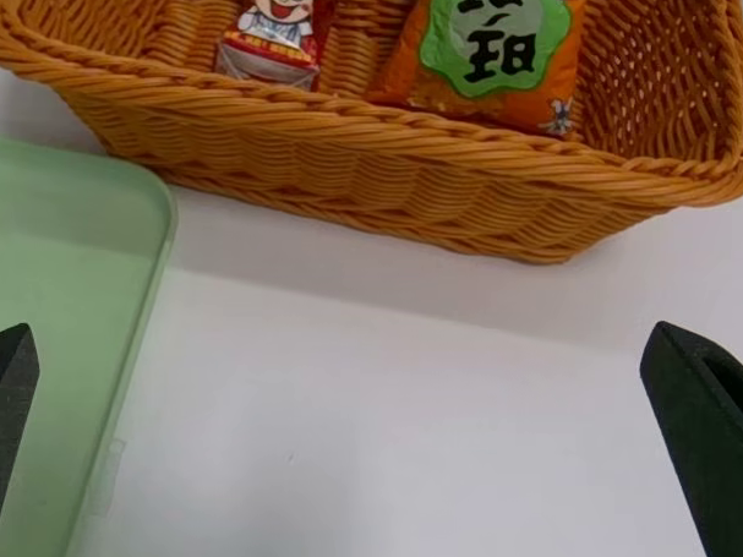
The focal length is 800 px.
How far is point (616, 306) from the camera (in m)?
0.36
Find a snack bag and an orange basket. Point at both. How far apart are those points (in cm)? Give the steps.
Snack bag: at (482, 64), depth: about 34.8 cm
Orange basket: at (107, 9), depth: about 37.1 cm
Offset across the image: about 17.3 cm
Depth offset = 37.1 - 34.8 = 2.3 cm
Total distance = sqrt(offset across the image^2 + depth offset^2) = sqrt(17.3^2 + 2.3^2) = 17.5 cm
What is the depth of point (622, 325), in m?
0.35
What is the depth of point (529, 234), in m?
0.33
